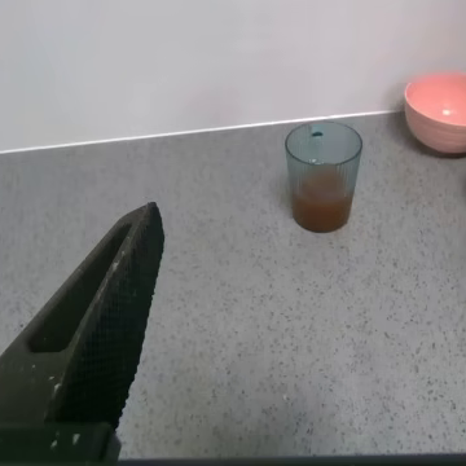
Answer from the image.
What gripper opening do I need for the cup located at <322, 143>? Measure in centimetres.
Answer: Probably around 7.4 cm.
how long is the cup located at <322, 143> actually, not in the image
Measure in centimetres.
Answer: I'd put the cup located at <322, 143> at 13.0 cm.
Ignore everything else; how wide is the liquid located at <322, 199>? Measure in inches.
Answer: That'd be about 2.7 in.
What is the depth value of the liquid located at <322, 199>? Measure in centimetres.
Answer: Roughly 46.6 cm from the viewpoint.
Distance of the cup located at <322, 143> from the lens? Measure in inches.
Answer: 19.8 in, roughly.
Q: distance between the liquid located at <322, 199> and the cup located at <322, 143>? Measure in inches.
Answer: I get 3.2 in.
